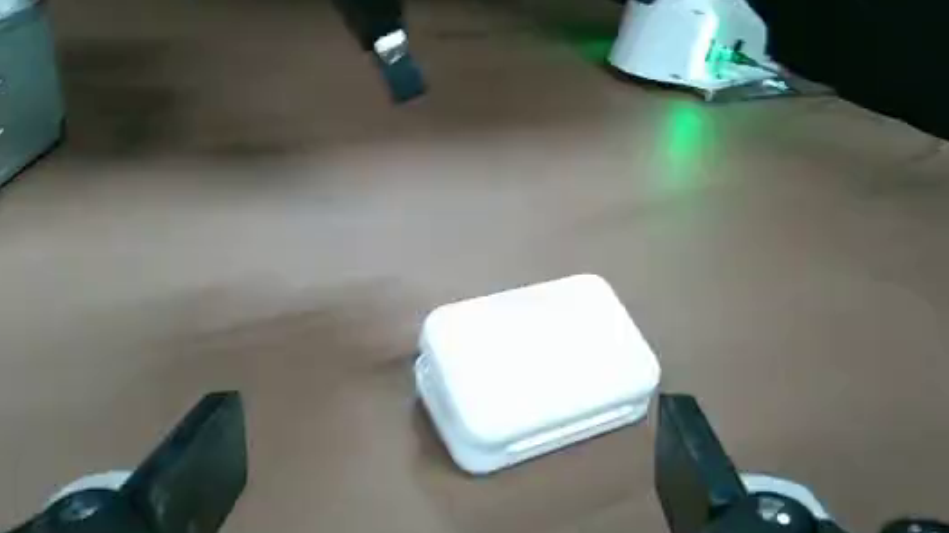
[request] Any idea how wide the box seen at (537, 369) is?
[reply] Width-wise, the box seen at (537, 369) comes in at 7.7 centimetres.
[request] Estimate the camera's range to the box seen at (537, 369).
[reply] Looking through the camera, the box seen at (537, 369) is about 32.7 centimetres away.
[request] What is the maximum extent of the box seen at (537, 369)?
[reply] Based on the photo, the length of the box seen at (537, 369) is estimated at 11.1 centimetres.
